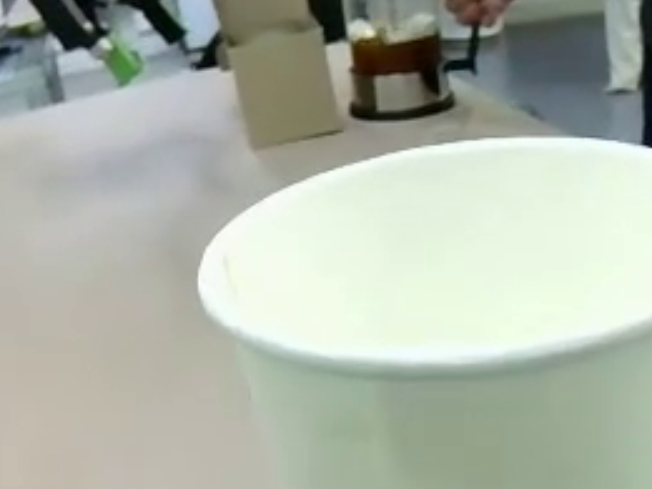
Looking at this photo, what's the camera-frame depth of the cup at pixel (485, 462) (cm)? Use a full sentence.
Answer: From where the picture was taken, the cup at pixel (485, 462) is about 11.0 cm away.
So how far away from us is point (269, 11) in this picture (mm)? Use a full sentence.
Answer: From where the picture was taken, point (269, 11) is about 850 mm away.
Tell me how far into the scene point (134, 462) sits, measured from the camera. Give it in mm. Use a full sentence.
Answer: Measured from the camera, point (134, 462) is 384 mm away.
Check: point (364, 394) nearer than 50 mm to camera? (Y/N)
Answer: N
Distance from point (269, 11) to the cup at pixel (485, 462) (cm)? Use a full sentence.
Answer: The actual distance between the cup at pixel (485, 462) and point (269, 11) is close to 78.4 cm.
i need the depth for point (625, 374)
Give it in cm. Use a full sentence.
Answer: The camera sees point (625, 374) at a depth of 10.5 cm.
